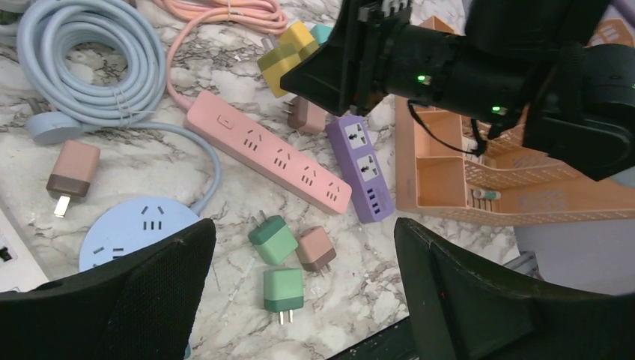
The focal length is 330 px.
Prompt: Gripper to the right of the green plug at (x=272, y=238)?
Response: Yes

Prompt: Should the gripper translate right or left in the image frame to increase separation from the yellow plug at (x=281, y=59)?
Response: Right

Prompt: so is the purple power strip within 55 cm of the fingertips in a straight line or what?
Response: Yes

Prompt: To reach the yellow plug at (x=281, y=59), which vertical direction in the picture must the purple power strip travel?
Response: Up

